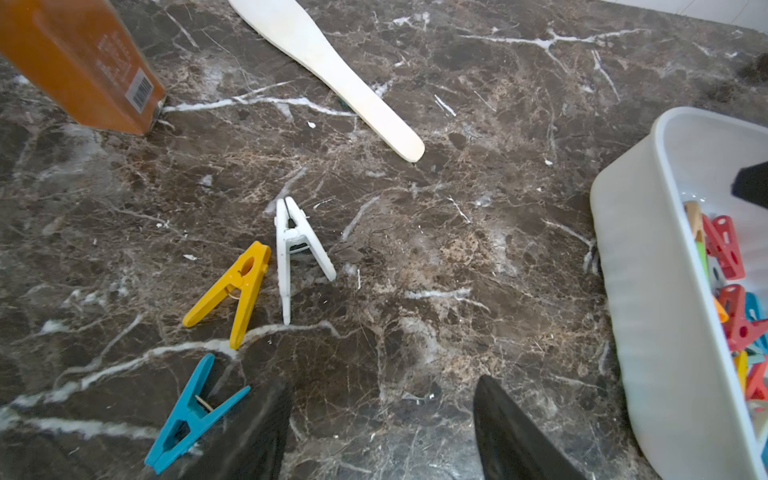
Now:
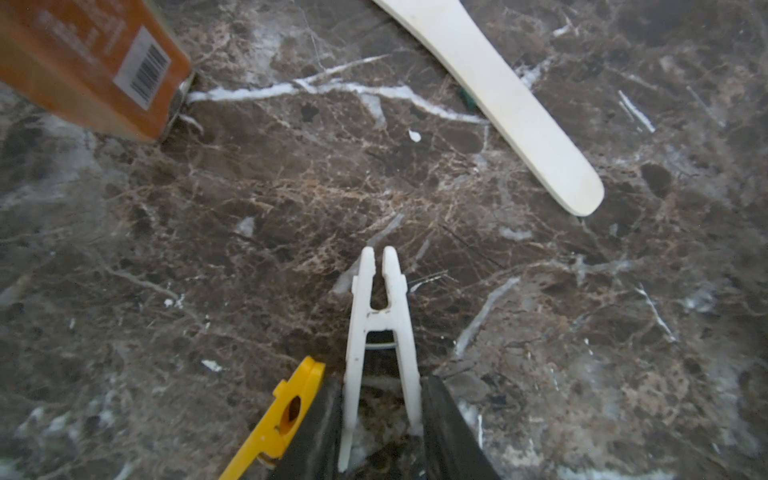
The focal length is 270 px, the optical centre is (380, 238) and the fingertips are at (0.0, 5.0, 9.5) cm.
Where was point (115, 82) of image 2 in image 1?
[125, 97]
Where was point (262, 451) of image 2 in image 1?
[230, 283]
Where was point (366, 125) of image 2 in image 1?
[281, 120]
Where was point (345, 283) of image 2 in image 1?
[272, 207]
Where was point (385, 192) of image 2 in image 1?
[294, 156]
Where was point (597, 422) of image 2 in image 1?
[427, 267]
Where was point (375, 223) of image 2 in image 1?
[289, 173]
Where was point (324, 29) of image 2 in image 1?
[250, 67]
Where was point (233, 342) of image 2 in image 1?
[203, 243]
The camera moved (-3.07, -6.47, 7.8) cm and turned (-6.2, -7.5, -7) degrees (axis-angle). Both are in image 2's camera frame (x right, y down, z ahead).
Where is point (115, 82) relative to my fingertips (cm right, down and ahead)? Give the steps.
In image 1: (125, 97)
Lens distortion: small
With the camera's turn undone = (125, 97) rotated by (6.2, 7.5, 7) degrees = (190, 47)
Parallax in x = 190 - 115 = 75 px
Pixels from centre = 190 - 380 = -190 px
Depth = (focal length * move right - pixels from centre * move ahead) / parallax = (270 * (-3.07) - (-190) * 7.8) / 75 = (-828.9 - (-1482)) / 75 = 653.1 / 75 = 8.7 cm
Right of the camera ≈ -8.6 cm
Down from the camera ≈ -4.7 cm
Offset = (right, down, depth) - fingertips = (-8.6, -4.7, 8.7) - (0.0, 5.0, 9.5) = (-8.6, -9.7, -0.8) cm
Would the fingertips close on that exact spot? no
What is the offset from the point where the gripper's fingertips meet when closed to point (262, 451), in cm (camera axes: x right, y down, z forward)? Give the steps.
In image 1: (230, 283)
Lens distortion: small
With the camera's turn undone = (230, 283) rotated by (6.2, 7.5, 7) degrees = (272, 236)
Parallax in y = 236 - 451 = -215 px
Pixels from centre = 236 - 238 = -2 px
Depth = (focal length * move down - pixels from centre * move ahead) / parallax = (270 * (-6.47) - (-2) * 7.8) / (-215) = (-1746.9 - (-15.6)) / (-215) = -1731.3 / (-215) = 8.1 cm
Right of the camera ≈ -3.5 cm
Down from the camera ≈ 6.0 cm
Offset = (right, down, depth) - fingertips = (-3.5, 6.0, 8.1) - (0.0, 5.0, 9.5) = (-3.5, 1.0, -1.4) cm
Would the fingertips close on that exact spot? maybe
